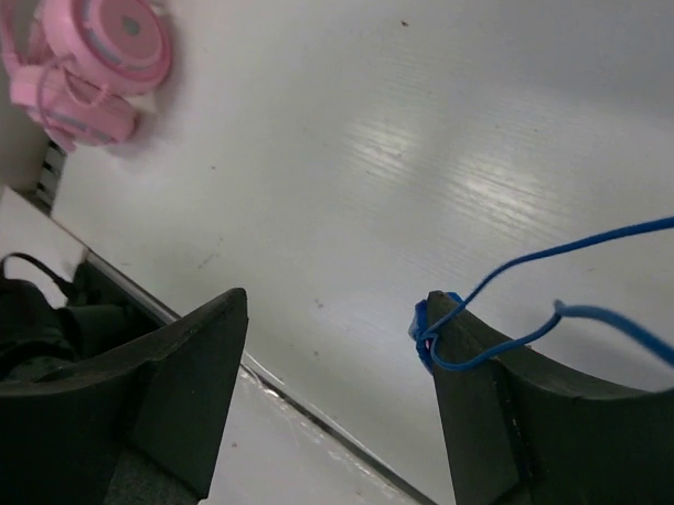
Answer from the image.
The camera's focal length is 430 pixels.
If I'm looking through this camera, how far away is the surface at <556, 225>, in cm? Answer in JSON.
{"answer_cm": 26.2}
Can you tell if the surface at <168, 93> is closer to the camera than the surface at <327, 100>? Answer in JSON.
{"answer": false}
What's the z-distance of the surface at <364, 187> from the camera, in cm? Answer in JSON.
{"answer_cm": 32.9}
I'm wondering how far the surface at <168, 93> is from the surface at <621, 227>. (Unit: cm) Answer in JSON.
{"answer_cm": 41.5}
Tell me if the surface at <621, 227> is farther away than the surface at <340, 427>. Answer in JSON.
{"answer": false}
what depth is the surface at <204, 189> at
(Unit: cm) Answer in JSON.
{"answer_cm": 41.1}
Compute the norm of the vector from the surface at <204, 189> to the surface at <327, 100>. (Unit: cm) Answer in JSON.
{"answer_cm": 14.7}
